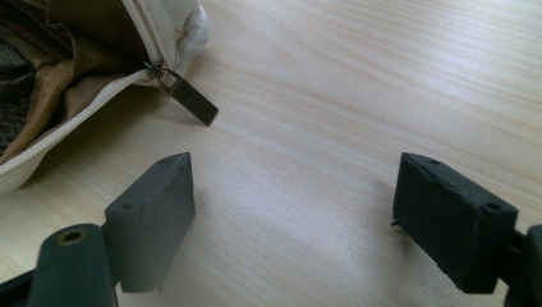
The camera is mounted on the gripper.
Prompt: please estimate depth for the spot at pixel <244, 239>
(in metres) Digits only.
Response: 0.101

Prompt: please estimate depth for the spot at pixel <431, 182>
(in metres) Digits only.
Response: 0.074

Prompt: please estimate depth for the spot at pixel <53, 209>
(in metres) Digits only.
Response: 0.108

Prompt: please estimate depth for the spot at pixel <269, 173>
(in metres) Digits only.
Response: 0.115

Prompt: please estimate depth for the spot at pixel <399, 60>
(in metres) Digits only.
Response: 0.147

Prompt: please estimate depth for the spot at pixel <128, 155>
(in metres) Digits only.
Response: 0.119

